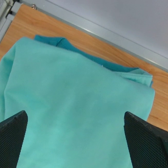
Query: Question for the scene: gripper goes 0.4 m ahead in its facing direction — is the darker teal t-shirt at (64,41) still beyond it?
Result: No.
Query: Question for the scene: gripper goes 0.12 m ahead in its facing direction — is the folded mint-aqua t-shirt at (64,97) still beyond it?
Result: No.
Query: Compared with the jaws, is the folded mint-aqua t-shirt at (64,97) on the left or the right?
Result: left
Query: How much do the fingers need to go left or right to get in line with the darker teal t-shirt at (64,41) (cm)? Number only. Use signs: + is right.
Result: -2.3
